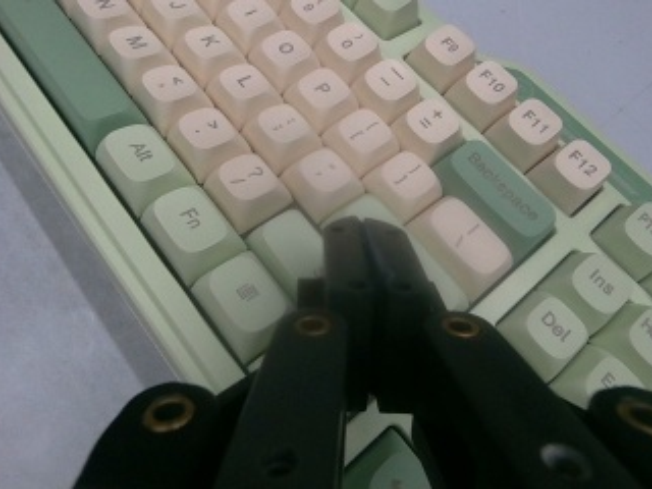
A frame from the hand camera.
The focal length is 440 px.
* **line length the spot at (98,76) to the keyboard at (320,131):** 6.4 cm
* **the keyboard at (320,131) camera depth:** 13.2 cm
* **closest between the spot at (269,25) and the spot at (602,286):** The spot at (602,286)
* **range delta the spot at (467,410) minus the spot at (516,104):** -9.0 cm
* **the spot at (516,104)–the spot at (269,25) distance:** 8.5 cm
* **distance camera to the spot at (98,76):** 12.3 cm
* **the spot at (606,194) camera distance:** 14.0 cm
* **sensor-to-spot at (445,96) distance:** 14.5 cm
